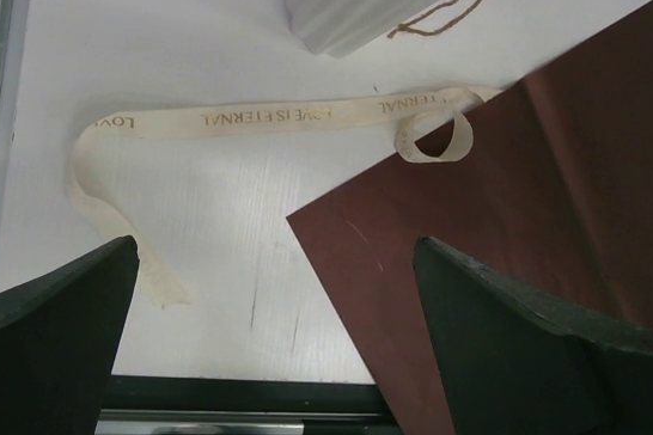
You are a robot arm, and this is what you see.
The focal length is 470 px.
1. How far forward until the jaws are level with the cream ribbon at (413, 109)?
250 mm
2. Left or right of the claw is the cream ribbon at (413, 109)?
right
